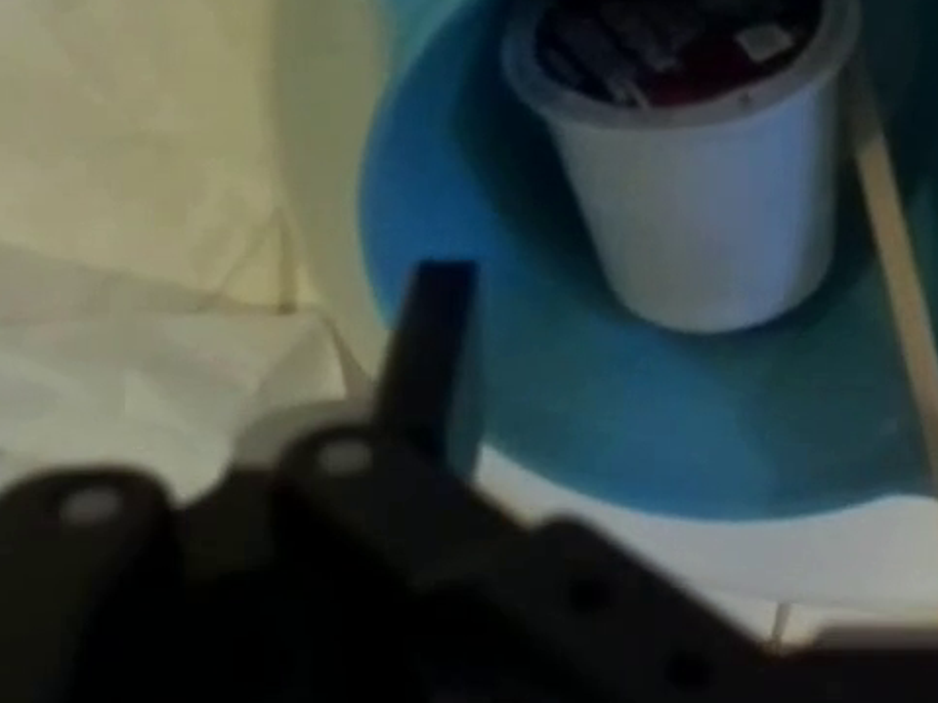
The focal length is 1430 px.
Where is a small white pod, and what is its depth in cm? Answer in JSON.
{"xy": [712, 209], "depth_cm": 19.5}
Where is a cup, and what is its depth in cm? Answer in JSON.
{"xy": [673, 424], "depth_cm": 20.9}
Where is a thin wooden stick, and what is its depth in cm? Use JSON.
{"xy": [907, 327], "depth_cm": 19.7}
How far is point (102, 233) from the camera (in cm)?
26.9
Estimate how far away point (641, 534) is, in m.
0.283
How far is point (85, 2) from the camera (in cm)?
24.7
